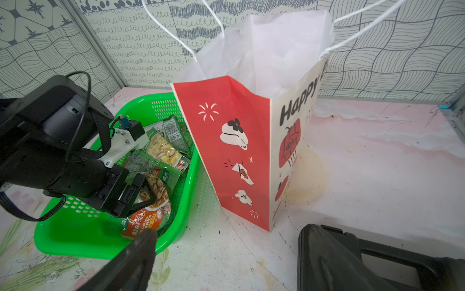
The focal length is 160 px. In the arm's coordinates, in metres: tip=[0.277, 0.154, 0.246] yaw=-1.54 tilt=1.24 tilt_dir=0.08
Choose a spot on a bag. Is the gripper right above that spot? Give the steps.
Bag: at (234, 151)
Where the gripper would land: (250, 284)
Offset right in the picture ≈ -0.005 m
Offset up in the picture ≈ 0.107 m
Picture right, in the arm's axes = (cos(yaw), sin(yaw)) = (cos(-1.54), sin(-1.54)) = (0.031, -1.000)
Picture up, in the arm's axes = (-sin(yaw), cos(yaw)) = (1.000, 0.031)
Move = offset right × picture right + offset up × picture up = -0.005 × (0.031, -1.000) + 0.107 × (1.000, 0.031) = (0.107, 0.008) m
Goal = tip + move = (0.277, 0.154) + (0.107, 0.008) = (0.384, 0.162) m
Distance to move = √(0.107² + 0.008²) = 0.107 m
Lined up (within 0.02 m)? 0.107 ≥ 0.02, so no
